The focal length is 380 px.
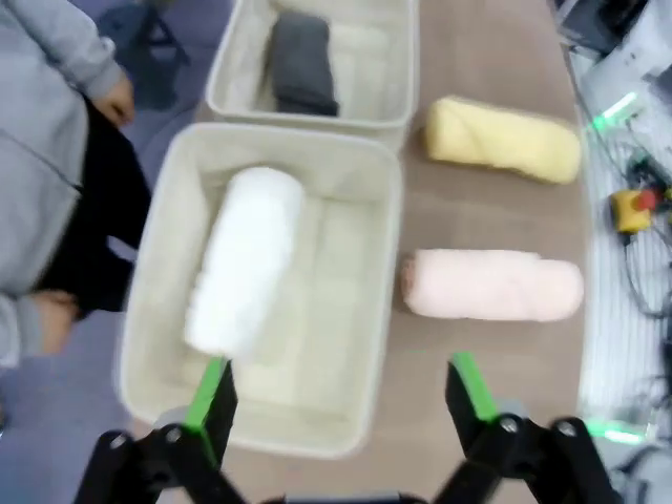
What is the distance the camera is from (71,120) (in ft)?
1.401

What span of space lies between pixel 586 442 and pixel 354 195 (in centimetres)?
39.6

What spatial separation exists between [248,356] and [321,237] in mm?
166

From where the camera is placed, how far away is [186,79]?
4.091 feet

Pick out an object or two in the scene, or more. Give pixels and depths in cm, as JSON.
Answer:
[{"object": "white towel", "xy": [244, 263], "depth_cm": 37.6}]

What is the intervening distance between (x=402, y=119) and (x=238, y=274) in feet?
0.753

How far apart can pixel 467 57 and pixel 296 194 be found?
1.228ft

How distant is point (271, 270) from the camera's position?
0.387 m

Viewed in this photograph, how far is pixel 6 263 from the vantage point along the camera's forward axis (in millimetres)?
344

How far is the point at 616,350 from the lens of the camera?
1.932ft

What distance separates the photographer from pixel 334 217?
1.517 ft

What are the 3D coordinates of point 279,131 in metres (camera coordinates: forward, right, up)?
(0.345, -0.053, 0.119)

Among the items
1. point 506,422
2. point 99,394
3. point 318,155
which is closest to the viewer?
point 506,422

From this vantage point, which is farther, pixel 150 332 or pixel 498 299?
pixel 498 299

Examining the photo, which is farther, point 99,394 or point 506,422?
point 99,394

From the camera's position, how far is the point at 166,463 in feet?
0.273

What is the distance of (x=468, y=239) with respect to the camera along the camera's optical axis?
0.467 metres

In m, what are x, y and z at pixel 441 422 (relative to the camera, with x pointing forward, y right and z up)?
(0.420, 0.128, -0.200)
